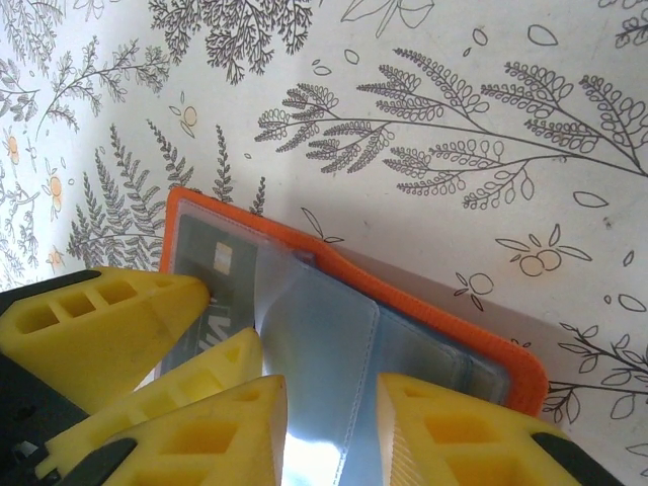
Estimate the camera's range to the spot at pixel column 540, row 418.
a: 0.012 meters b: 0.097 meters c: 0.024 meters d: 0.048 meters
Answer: b
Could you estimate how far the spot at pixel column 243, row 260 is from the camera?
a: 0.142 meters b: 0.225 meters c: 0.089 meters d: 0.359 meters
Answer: a
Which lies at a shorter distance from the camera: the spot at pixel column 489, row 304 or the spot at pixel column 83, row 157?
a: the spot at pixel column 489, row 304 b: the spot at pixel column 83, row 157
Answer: a
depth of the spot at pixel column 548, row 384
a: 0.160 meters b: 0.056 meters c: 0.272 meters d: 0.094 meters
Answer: d
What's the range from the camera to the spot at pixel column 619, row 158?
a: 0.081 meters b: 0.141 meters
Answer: a
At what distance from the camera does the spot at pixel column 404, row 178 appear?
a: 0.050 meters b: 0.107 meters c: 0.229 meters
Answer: b
